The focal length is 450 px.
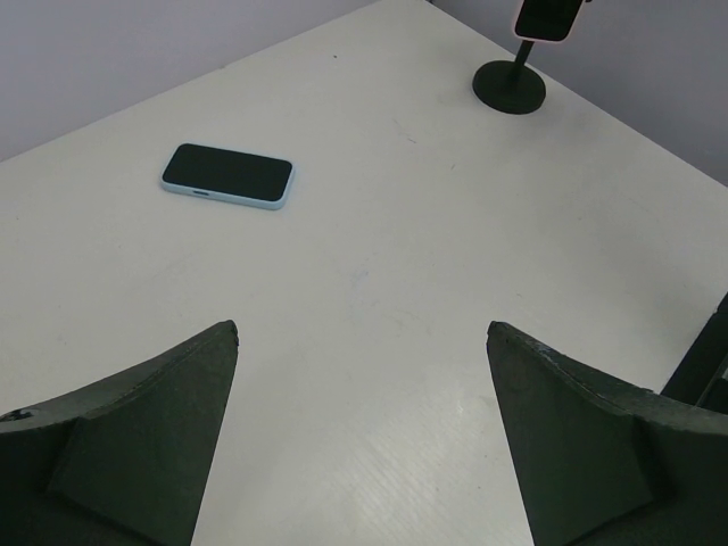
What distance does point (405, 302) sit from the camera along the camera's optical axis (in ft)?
1.573

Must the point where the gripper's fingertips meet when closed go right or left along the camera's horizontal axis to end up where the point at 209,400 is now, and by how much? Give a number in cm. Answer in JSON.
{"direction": "left", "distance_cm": 4.2}

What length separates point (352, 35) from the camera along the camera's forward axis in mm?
720

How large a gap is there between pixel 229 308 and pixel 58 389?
16.5 centimetres

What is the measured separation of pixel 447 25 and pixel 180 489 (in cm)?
84.1

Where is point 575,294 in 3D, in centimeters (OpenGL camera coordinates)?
(23.7, -1.6, -50.5)

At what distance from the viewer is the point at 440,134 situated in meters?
0.619

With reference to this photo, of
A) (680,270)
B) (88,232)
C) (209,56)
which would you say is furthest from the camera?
(209,56)

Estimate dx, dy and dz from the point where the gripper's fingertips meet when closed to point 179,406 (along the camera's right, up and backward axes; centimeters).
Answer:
(-4.2, -1.2, 4.6)

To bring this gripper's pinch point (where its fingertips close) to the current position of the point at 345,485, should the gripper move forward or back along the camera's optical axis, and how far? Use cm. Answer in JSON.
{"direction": "forward", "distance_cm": 23.3}

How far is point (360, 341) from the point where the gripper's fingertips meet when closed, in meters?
0.305

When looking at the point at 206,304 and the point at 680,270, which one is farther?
the point at 680,270

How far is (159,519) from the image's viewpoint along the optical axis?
0.094 metres

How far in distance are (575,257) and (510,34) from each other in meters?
0.474

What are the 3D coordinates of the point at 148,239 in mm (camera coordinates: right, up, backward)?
(-240, 45, -488)

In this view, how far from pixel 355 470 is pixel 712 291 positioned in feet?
1.541

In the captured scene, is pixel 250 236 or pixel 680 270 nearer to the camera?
pixel 250 236

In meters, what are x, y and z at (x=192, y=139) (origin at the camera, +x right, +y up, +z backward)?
(-0.223, 0.181, -0.569)

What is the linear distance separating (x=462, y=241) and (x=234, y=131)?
32.8 centimetres

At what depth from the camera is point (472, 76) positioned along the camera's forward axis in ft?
2.285

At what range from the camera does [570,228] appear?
55.5 centimetres

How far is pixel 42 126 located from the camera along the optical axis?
0.530 metres

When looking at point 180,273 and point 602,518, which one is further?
point 180,273

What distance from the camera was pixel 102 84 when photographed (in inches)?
21.56

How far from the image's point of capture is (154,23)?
0.542 meters

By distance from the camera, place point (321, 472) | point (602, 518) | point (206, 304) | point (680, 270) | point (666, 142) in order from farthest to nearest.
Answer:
1. point (666, 142)
2. point (680, 270)
3. point (206, 304)
4. point (321, 472)
5. point (602, 518)

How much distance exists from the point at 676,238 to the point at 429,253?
32.7 centimetres
